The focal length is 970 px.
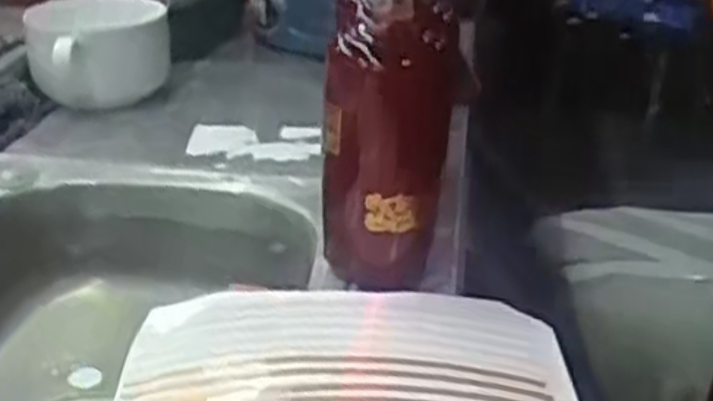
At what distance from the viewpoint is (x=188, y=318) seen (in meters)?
0.59

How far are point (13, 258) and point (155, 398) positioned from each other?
0.31 metres

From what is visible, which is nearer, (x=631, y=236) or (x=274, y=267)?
(x=274, y=267)

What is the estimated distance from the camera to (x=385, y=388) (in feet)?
1.76

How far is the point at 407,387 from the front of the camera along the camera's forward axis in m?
0.54

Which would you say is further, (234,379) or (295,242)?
(295,242)

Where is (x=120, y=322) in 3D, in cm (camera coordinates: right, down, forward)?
(-16.4, 8.5, 67.4)

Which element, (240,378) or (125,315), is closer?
(240,378)

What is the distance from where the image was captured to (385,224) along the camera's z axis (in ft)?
2.05

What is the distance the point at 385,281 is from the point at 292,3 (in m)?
0.58

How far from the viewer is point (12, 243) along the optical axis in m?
0.77

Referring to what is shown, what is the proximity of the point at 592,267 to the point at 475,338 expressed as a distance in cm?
70.3

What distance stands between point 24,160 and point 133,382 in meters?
0.38

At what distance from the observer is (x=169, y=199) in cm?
80.0

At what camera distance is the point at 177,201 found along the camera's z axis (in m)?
0.80

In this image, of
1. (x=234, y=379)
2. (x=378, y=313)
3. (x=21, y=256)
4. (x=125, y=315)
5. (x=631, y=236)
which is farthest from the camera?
(x=631, y=236)

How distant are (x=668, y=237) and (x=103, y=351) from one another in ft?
2.89

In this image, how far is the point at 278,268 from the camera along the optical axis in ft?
2.66

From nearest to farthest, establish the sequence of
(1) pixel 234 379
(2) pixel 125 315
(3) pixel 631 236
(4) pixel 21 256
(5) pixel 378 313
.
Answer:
(1) pixel 234 379 < (5) pixel 378 313 < (2) pixel 125 315 < (4) pixel 21 256 < (3) pixel 631 236

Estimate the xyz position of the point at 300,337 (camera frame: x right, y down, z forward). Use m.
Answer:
(-0.033, 0.081, 0.573)

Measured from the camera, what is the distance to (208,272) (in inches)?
32.15

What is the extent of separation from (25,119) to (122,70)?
0.337 ft

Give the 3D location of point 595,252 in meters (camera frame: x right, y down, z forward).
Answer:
(0.312, 0.068, 1.269)
